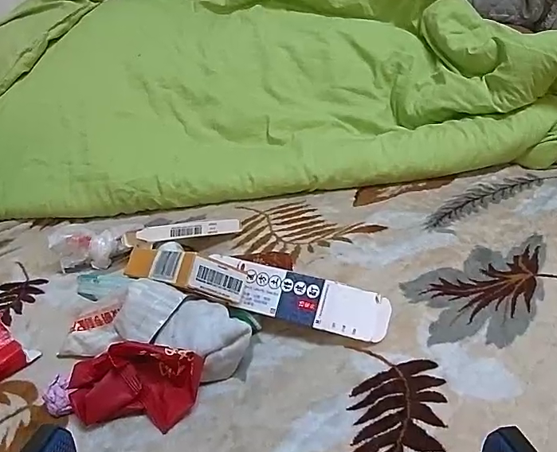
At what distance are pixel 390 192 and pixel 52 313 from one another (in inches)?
16.00

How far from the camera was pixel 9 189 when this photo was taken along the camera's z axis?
2.067ft

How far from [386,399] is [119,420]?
166 millimetres

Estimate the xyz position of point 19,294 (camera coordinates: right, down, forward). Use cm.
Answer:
(-26.9, 6.5, 45.4)

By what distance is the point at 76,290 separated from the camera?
1.482 feet

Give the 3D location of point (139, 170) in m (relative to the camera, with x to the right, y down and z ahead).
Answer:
(-0.179, -0.074, 0.618)

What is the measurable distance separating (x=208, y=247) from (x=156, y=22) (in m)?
0.47

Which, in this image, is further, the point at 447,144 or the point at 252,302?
the point at 447,144

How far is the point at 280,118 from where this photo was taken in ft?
2.16

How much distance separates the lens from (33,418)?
0.28m

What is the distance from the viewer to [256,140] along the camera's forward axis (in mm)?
650

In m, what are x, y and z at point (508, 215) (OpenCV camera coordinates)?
(0.247, -0.017, 0.487)

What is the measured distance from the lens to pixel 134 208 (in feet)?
2.03

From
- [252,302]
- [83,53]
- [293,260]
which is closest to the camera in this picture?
[252,302]

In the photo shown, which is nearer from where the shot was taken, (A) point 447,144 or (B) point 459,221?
(B) point 459,221

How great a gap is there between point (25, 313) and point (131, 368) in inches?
8.30

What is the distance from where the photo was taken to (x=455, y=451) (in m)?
0.22

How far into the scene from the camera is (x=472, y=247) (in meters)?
0.43

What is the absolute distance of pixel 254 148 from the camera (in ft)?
2.08

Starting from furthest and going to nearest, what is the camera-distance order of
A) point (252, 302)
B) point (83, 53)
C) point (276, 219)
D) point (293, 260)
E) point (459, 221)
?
1. point (83, 53)
2. point (276, 219)
3. point (459, 221)
4. point (293, 260)
5. point (252, 302)

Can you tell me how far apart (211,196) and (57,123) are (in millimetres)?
268

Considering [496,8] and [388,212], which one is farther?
[496,8]
